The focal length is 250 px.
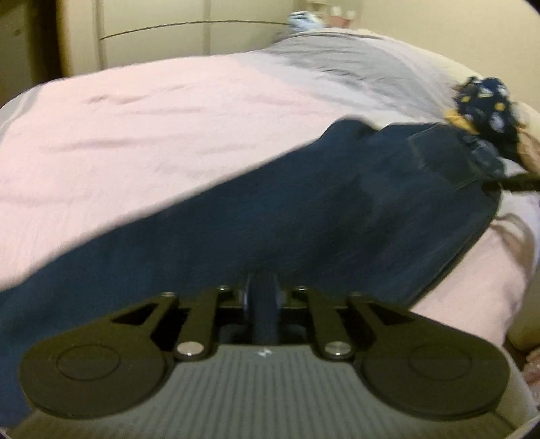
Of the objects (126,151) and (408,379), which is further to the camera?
(126,151)

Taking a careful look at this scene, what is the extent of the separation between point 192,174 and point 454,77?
1.273m

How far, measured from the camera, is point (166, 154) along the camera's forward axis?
331 mm

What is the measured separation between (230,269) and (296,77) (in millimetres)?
688

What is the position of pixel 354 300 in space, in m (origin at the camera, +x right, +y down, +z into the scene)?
(0.033, 0.030, 0.090)

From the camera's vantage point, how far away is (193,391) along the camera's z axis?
46 millimetres

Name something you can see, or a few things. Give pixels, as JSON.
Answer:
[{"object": "crumpled navy printed garment", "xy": [486, 101]}]

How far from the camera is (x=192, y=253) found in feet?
0.605

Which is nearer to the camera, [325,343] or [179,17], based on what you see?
[325,343]

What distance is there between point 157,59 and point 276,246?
2.063m

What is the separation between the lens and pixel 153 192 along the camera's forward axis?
272 mm

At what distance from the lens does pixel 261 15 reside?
1591mm

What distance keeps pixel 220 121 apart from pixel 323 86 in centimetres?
38.6

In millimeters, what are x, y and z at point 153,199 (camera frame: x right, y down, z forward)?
(-133, -28, 262)

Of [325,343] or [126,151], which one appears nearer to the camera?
[325,343]

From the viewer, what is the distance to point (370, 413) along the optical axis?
0.124ft

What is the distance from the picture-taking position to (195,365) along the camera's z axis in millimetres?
55

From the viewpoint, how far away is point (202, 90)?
0.518 meters
